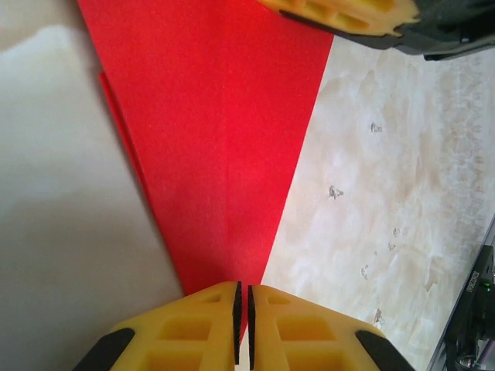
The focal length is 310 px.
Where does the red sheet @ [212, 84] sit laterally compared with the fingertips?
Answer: left by 0.010 m
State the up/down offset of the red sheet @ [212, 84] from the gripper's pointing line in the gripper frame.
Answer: up by 0.060 m
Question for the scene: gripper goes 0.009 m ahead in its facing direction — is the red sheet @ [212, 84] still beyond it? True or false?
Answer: true
